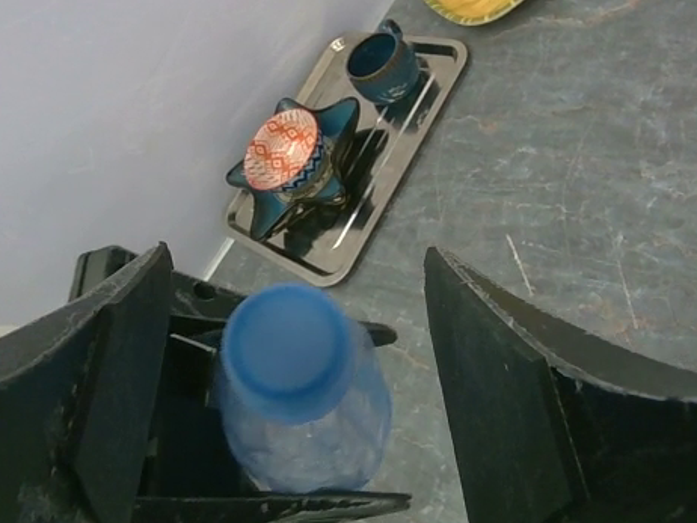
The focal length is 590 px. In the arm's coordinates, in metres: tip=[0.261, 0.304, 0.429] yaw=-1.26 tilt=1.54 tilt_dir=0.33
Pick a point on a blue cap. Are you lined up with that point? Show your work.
Blue cap: pixel (285, 350)
Spot straight below the gripper: (643, 502)
Offset right in the image ~ -0.012 m
Offset up in the image ~ -0.016 m (as if seen from straight overhead; perspective puts the point's pixel above the landing spot)
Image right, in the arm's axes = (cos(yaw), sin(yaw)) = (cos(-1.26), sin(-1.26)) = (0.306, -0.952)
Image up, in the arm's axes = (-sin(yaw), cos(yaw)) = (0.952, 0.306)
Move = offset right * image right + offset up * image up = -0.012 * (0.306, -0.952) + (-0.016) * (0.952, 0.306) = (-0.019, 0.007) m
Target = tip + move = (0.261, 0.304) + (-0.019, 0.007) = (0.242, 0.311) m
Length of the move = sqrt((-0.019)**2 + 0.007**2) = 0.02025 m
Lined up (within 0.02 m)? 0.02025 >= 0.02, so no
